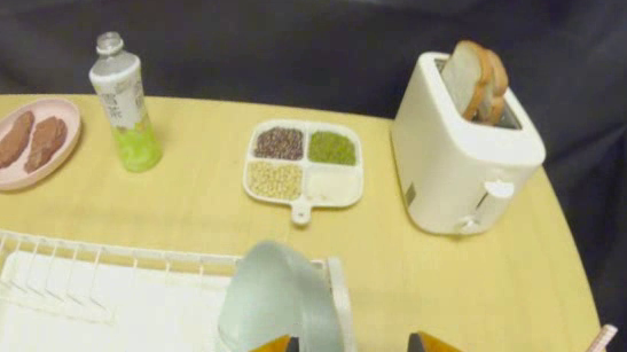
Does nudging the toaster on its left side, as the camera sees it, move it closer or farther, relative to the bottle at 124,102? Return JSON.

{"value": "farther"}

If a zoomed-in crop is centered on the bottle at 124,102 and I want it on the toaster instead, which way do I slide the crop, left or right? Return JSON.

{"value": "right"}

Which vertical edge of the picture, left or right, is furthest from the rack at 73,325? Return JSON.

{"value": "right"}

